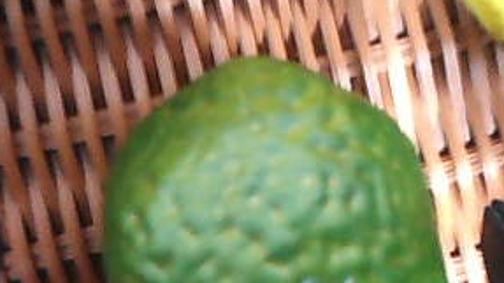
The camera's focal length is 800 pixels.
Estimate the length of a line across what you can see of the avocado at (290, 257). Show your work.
Actual span ≈ 5.0 cm
Edge pixels: (106, 257), (441, 257)
Apparent span = 441 - 106 = 335 px
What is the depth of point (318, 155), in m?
0.110
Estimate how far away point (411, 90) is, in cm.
16.0
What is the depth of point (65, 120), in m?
0.159
